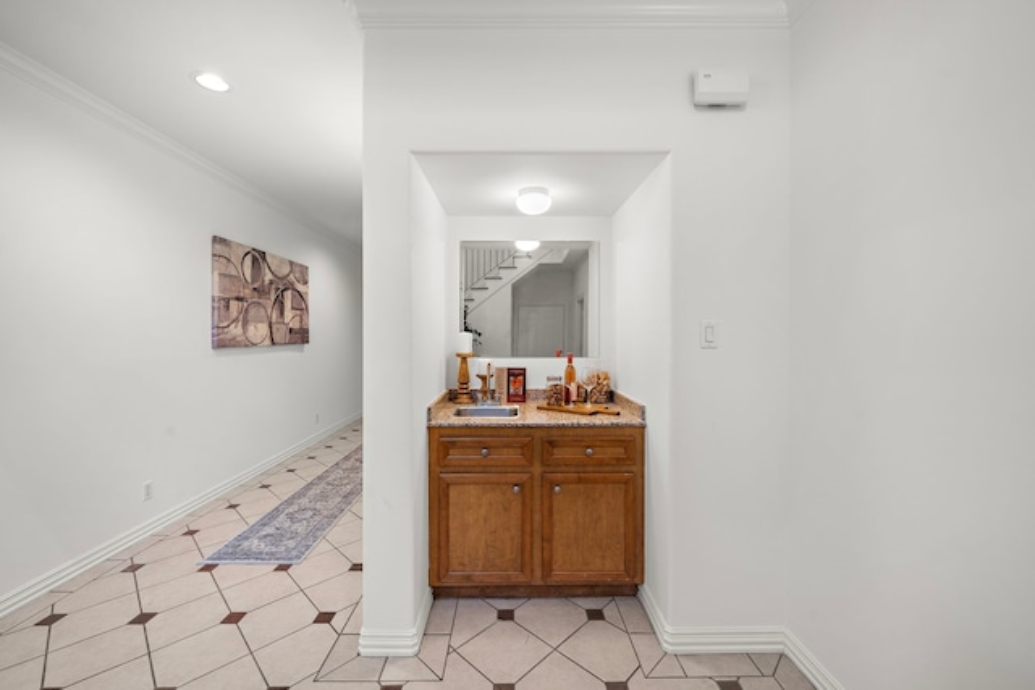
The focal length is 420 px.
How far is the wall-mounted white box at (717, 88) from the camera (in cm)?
171.3
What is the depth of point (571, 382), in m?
2.54
